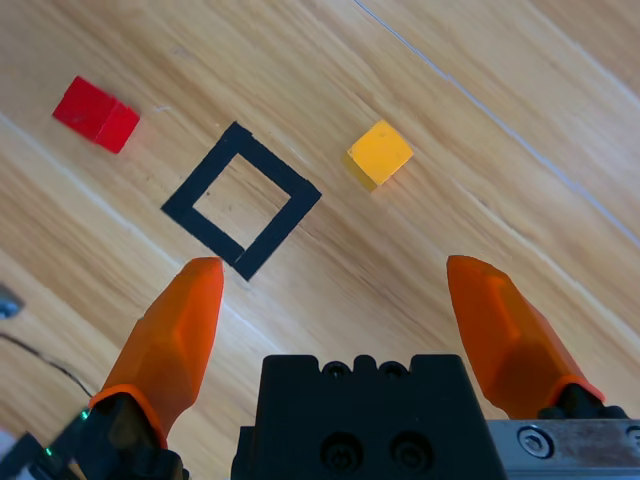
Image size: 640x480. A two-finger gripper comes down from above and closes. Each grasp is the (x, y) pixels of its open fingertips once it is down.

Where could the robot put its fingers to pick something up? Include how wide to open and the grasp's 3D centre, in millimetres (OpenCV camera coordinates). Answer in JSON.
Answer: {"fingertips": [[331, 156], [416, 169]], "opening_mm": 75, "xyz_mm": [47, -75, 342]}

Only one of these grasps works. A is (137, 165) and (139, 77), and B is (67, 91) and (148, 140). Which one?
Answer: B

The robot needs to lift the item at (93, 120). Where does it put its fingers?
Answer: [[91, 153], [115, 87]]

